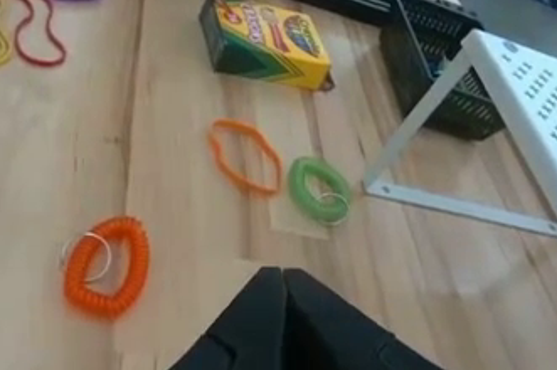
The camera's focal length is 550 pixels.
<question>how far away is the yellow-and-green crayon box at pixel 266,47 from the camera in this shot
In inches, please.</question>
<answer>16.9 inches.</answer>
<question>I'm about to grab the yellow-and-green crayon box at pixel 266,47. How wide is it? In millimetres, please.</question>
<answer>103 millimetres.</answer>
